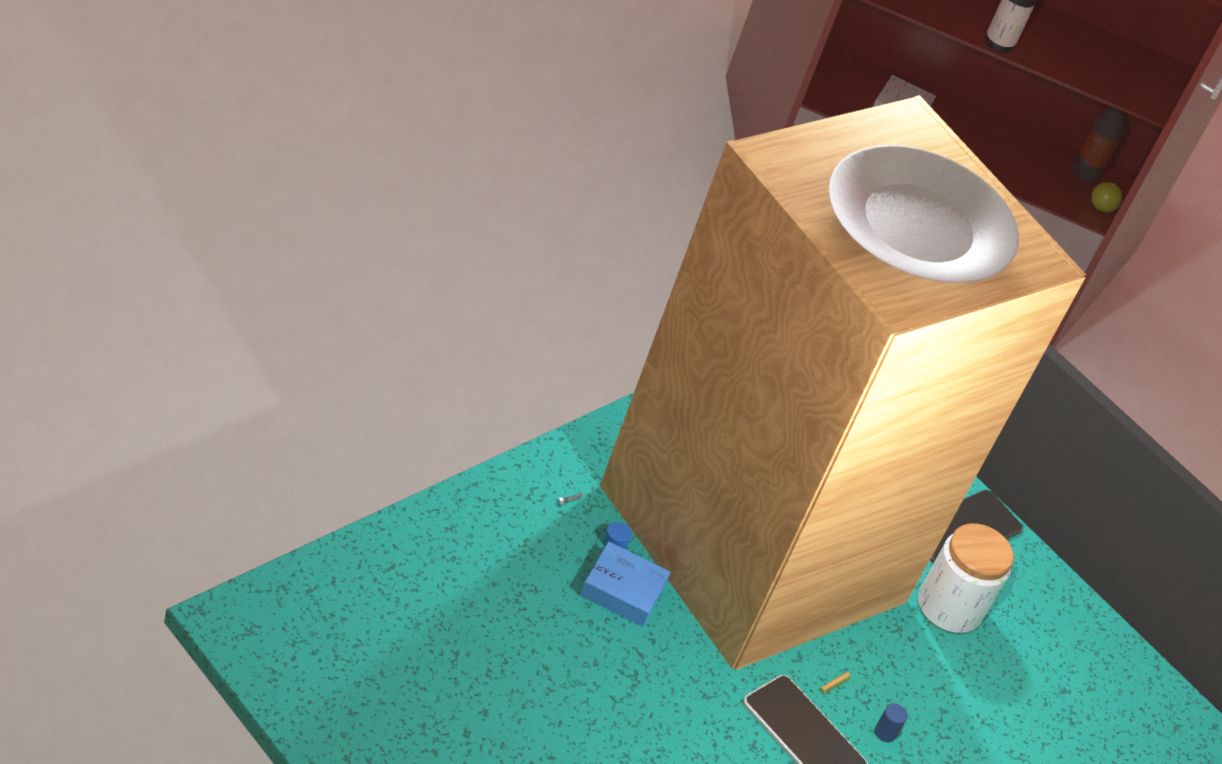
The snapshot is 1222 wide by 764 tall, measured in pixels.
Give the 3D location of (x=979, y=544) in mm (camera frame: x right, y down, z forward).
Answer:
(457, 202, 2760)

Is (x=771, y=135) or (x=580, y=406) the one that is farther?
(x=580, y=406)

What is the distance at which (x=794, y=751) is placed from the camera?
102.98 inches

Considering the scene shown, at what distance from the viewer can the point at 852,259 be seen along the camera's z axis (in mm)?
2348

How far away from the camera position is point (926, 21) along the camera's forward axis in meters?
4.363

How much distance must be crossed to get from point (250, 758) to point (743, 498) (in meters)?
0.995

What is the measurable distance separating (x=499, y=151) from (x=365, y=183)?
0.970ft

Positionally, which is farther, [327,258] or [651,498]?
[327,258]

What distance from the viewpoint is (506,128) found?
14.097 ft

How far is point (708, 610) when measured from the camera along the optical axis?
2.698 meters

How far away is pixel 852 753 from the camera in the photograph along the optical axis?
8.640 feet

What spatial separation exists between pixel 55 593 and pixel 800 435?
1362mm

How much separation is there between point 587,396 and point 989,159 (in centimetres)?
121.1

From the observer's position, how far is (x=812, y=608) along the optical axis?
8.793 ft

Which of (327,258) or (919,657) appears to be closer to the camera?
(919,657)

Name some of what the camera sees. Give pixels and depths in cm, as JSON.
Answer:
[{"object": "plate", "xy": [923, 214], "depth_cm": 242.3}]

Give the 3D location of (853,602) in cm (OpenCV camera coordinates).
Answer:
(29.8, 27.0, 273.5)

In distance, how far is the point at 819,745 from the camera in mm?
2630
